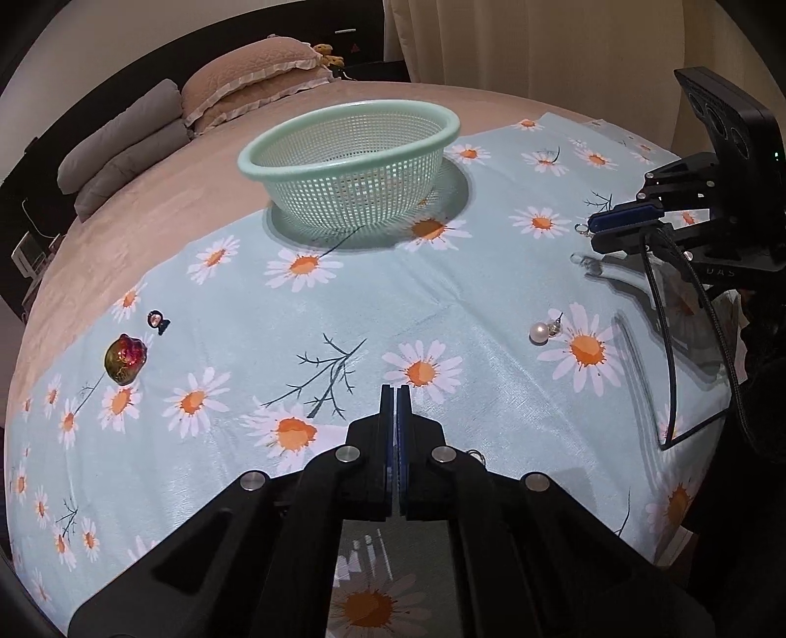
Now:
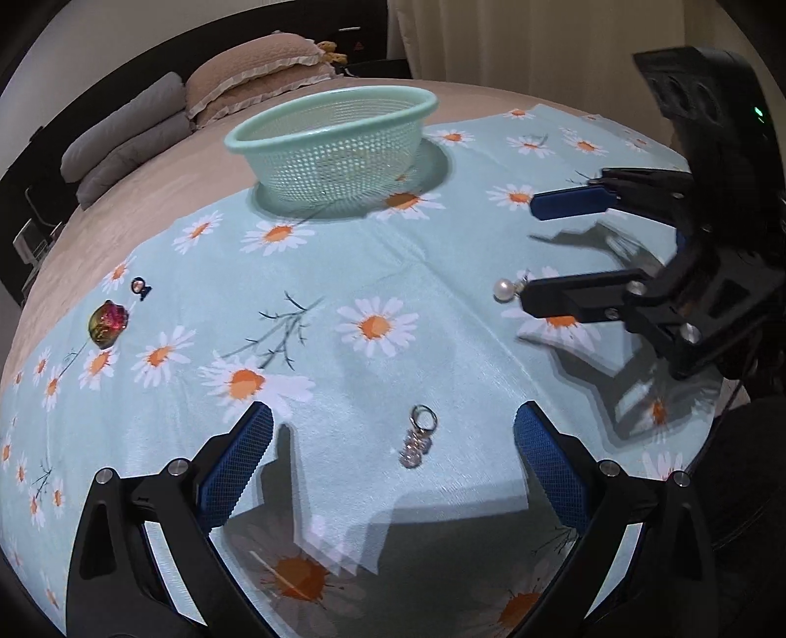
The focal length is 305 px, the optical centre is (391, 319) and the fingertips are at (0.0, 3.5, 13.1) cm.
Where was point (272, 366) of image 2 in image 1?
[321, 416]
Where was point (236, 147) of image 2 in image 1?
[253, 174]
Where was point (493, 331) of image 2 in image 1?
[531, 375]
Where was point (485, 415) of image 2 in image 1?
[528, 455]
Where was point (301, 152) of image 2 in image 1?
[324, 179]
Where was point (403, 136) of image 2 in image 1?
[428, 162]
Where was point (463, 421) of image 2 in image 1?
[509, 461]
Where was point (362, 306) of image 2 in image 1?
[406, 351]
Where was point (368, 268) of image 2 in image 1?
[406, 308]
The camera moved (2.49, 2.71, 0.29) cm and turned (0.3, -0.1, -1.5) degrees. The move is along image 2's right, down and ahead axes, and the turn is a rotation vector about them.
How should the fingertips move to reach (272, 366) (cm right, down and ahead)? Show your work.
Same point in image 1: (321, 416)
Lens distortion: small
Without the rotation = (321, 416) rotated by (-0.3, 0.1, 1.5) degrees = (319, 416)
Shift in y = 416 - 366 = 50 px
Pixels from centre = 416 - 319 = 97 px
Depth = (focal length · move down - pixels from centre · move ahead) / shift = (305 · 2.71 - 97 · 0.29) / 50 = (826.55 - 28.13) / 50 = 798.42 / 50 = 16.0 cm
Right of the camera ≈ -6.7 cm
Down from the camera ≈ 2.7 cm
From the fingertips = (right, down, depth) - fingertips = (-6.7, 2.7, 16.0) - (0.0, 3.5, 13.1) = (-6.7, -0.8, 2.9) cm
Between the fingers? no
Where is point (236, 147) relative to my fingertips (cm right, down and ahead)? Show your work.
Same point in image 1: (253, 174)
Lens distortion: too large to triangulate
Depth by eye ≈ 19.8 cm
Right of the camera ≈ -12.9 cm
Down from the camera ≈ -14.2 cm
From the fingertips = (right, down, depth) - fingertips = (-12.9, -14.2, 19.8) - (0.0, 3.5, 13.1) = (-12.9, -17.7, 6.7) cm
Between the fingers? no
